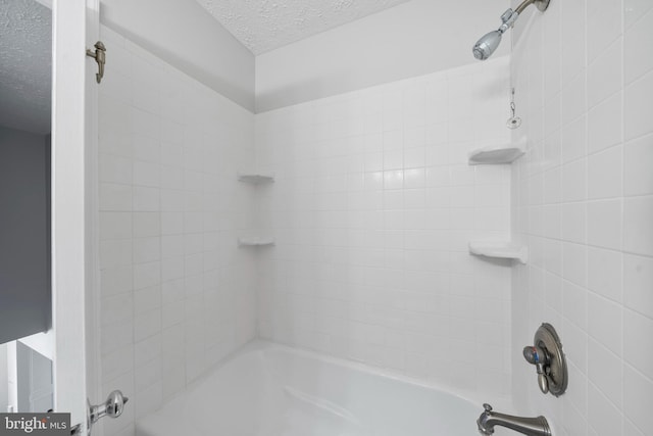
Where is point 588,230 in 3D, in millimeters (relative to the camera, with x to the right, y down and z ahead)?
(561, 26, 510)

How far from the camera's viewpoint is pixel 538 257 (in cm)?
79

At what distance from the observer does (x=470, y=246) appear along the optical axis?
1104mm

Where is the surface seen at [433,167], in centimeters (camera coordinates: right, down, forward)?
(55, -26, 123)

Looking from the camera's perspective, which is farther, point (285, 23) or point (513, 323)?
point (285, 23)

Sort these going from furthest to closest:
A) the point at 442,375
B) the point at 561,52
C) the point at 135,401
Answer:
1. the point at 442,375
2. the point at 135,401
3. the point at 561,52

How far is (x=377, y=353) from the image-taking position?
1360 millimetres

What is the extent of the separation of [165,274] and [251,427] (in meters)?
0.98

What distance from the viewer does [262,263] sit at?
1.67 m

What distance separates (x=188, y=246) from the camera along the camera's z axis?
1202mm

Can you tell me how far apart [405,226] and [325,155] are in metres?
0.64

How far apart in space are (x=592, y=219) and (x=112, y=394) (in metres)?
1.16

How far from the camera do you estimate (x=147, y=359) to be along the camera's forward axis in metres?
1.01

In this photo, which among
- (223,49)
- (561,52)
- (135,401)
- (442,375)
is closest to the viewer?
(561,52)

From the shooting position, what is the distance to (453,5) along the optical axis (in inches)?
46.7

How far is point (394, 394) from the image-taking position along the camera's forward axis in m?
1.26

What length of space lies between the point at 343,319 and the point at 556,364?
986 millimetres

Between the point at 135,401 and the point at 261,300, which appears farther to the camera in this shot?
the point at 261,300

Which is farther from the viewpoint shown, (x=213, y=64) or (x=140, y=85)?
(x=213, y=64)

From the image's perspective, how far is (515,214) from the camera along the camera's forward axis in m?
1.02

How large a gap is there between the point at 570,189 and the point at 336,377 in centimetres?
139

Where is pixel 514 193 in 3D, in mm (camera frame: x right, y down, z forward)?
(826, -107, 1044)

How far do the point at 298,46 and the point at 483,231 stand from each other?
5.16 ft
